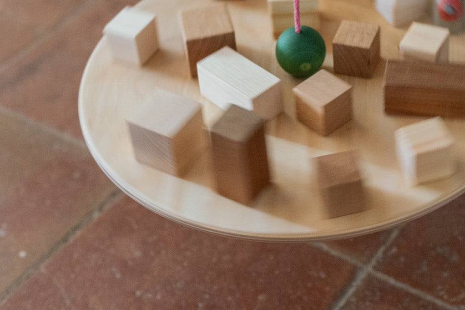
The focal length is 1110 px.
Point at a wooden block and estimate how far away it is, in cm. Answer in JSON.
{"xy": [239, 155], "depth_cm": 79.4}
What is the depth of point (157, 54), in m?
0.949
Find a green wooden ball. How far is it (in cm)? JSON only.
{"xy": [301, 51], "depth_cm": 88.3}
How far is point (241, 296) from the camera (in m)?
1.073
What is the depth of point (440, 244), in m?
1.120
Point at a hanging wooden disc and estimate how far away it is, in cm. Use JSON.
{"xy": [294, 137], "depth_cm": 86.9}
